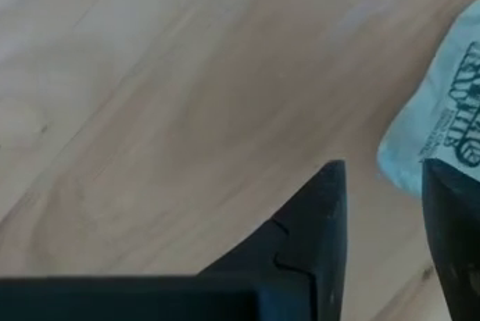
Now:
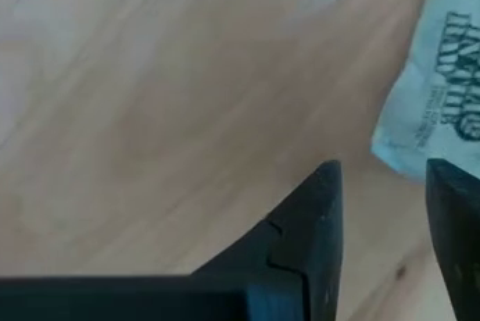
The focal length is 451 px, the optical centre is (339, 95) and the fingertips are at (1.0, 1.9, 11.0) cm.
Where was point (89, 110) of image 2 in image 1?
[148, 112]
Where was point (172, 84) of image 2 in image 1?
[221, 91]
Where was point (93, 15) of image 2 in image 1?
[154, 26]
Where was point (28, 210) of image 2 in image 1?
[92, 200]
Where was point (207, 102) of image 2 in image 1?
[251, 109]
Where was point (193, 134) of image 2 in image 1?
[238, 138]
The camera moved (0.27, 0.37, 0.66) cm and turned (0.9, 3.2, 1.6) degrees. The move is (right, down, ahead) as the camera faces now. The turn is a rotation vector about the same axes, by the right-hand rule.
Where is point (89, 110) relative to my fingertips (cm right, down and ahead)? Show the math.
Match in image 1: (148, 112)
Lens distortion: small
Corrected for the turn = (148, 112) rotated by (-0.9, -3.2, -1.6) degrees = (118, 125)
Disparity in x = 118 − 89 = 29 px
Pixels from centre = 118 − 339 = -221 px
Depth = (focal length × move right − pixels from centre × move ahead) ÷ disparity = (451 × 0.27 − (-221) × 0.66) ÷ 29 = (121.77 − (-145.86)) ÷ 29 = 267.63 ÷ 29 = 9.2 cm
Right of the camera = (x − centre x) × depth ÷ focal length = (89 − 339) × 9.2 ÷ 451 = -5.1 cm
Down from the camera = (y − centre y) × depth ÷ focal length = (110 − 95) × 9.2 ÷ 451 = 0.3 cm
From the fingertips = (right, down, depth) − fingertips = (-5.1, 0.3, 9.2) − (1.0, 1.9, 11.0) = (-6.1, -1.6, -1.8) cm
Between the fingers? no
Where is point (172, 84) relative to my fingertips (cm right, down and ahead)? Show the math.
Match in image 1: (221, 91)
Lens distortion: small
Corrected for the turn = (221, 91) rotated by (-0.9, -3.2, -1.6) degrees = (194, 102)
Disparity in x = 194 − 172 = 22 px
Pixels from centre = 194 − 339 = -145 px
Depth = (focal length × move right − pixels from centre × move ahead) ÷ disparity = (451 × 0.27 − (-145) × 0.66) ÷ 22 = (121.77 − (-95.7)) ÷ 22 = 217.47 ÷ 22 = 9.9 cm
Right of the camera = (x − centre x) × depth ÷ focal length = (172 − 339) × 9.9 ÷ 451 = -3.7 cm
Down from the camera = (y − centre y) × depth ÷ focal length = (84 − 95) × 9.9 ÷ 451 = -0.2 cm
From the fingertips = (right, down, depth) − fingertips = (-3.7, -0.2, 9.9) − (1.0, 1.9, 11.0) = (-4.7, -2.1, -1.1) cm
Between the fingers? no
